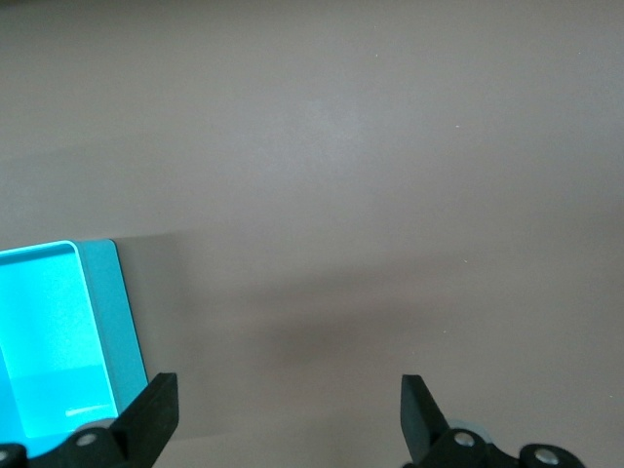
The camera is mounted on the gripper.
Find the distance between the spot at pixel (77, 272) and the camera.
Answer: 58.2 centimetres
For this image, is the spot at pixel (534, 426) less than 86 centimetres away from the camera? Yes or no?
Answer: Yes
How far away does the spot at pixel (252, 350) sit from the point where this was shot?
Answer: 59.1 centimetres
Let me know the depth of the spot at pixel (197, 334).
Answer: 59.0 centimetres
What distance is the spot at pixel (605, 253) from the camera at?
Answer: 55.6 centimetres
How far is the spot at pixel (569, 262) from where the picture was taken?
Answer: 55.9 centimetres
